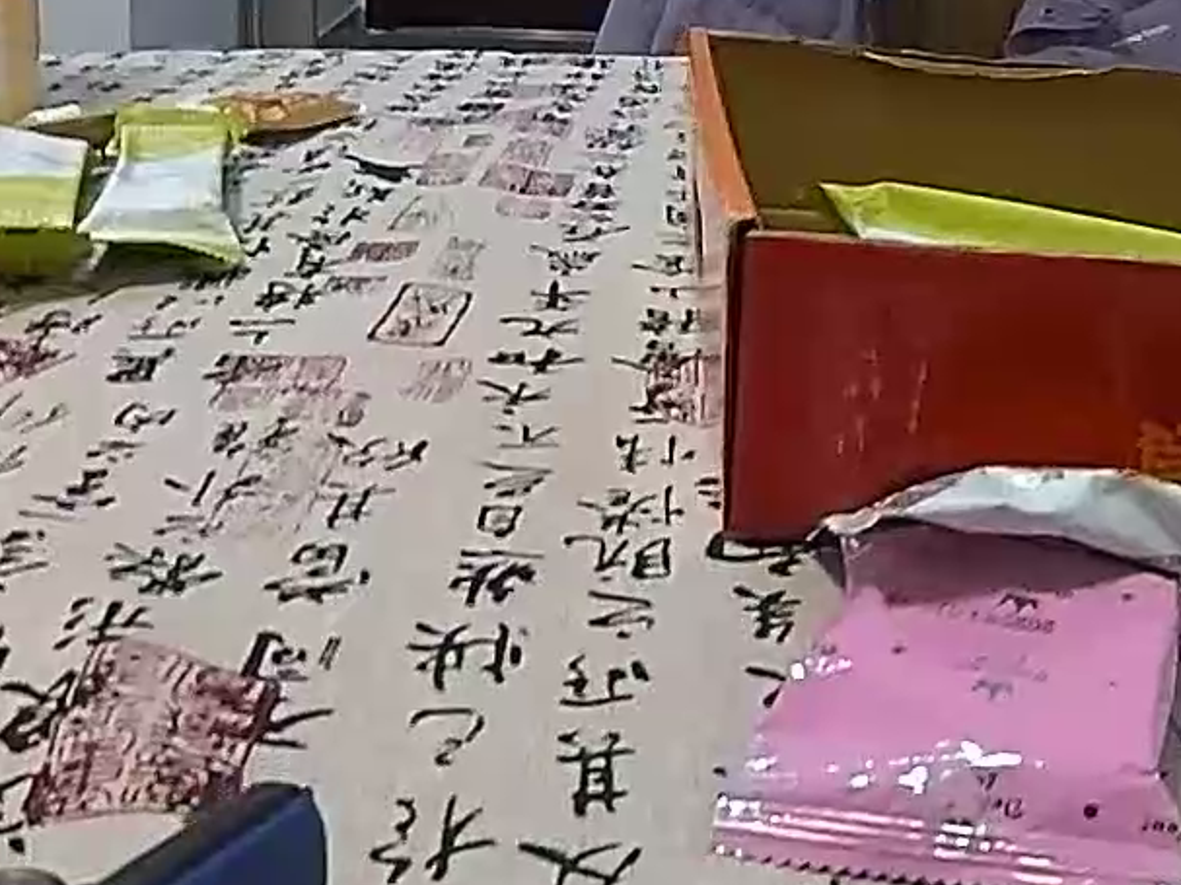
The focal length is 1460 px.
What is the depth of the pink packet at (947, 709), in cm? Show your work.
True size ~ 6.4 cm
Endpoints: (780, 685), (1165, 742)
Size in pixels = sqrt((1165 - 780)**2 + (742 - 685)**2) = 389 px
Depth = focal length * true size / size in pixels = 1460 * 6.4 / 389 = 24.0 cm
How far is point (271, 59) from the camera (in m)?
0.74
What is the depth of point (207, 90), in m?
0.68
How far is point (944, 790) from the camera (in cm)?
22.0
